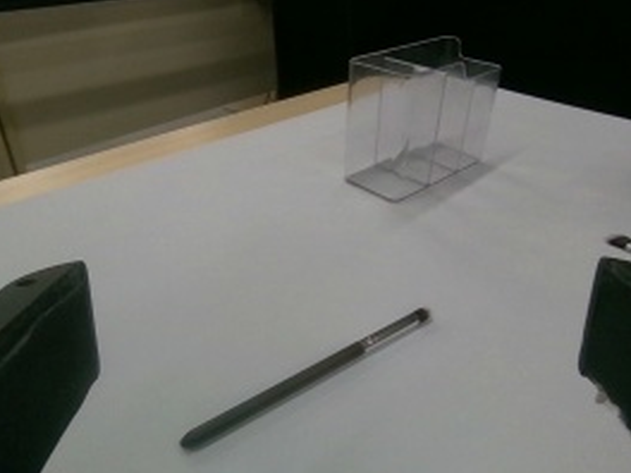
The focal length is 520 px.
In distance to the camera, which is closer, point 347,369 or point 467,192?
point 347,369

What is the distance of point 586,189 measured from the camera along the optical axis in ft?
1.448

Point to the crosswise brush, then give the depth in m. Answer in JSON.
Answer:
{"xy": [307, 378], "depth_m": 0.255}

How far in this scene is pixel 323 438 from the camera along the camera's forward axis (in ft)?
0.754

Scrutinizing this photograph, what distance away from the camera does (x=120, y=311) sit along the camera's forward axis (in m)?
0.296

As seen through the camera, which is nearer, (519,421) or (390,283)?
(519,421)

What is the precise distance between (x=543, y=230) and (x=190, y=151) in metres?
0.313

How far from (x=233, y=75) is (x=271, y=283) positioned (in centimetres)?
164.0

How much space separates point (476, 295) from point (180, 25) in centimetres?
155.8

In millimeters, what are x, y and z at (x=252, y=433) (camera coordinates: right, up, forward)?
(-29, -89, 231)

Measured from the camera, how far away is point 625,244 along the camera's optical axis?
36.9 cm

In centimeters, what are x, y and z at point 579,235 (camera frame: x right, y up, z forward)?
(18.9, 0.1, 38.1)

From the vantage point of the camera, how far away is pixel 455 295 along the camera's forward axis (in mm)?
319

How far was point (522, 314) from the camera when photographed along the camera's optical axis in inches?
12.09

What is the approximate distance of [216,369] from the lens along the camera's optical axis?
263 millimetres

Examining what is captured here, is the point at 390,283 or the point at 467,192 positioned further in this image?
the point at 467,192

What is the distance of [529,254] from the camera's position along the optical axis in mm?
360

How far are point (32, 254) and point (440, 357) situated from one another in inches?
10.72
